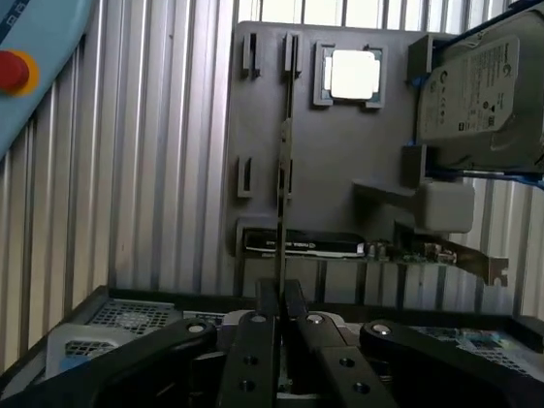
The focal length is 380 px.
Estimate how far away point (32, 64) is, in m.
0.31
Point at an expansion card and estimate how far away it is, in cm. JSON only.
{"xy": [305, 245], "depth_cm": 28.5}
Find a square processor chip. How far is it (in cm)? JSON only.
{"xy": [356, 75], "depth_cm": 33.8}
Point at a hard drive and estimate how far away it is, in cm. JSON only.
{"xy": [489, 99], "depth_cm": 25.6}
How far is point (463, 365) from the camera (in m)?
0.08
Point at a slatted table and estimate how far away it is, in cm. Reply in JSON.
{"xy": [169, 137], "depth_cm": 35.5}
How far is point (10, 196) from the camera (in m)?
0.35
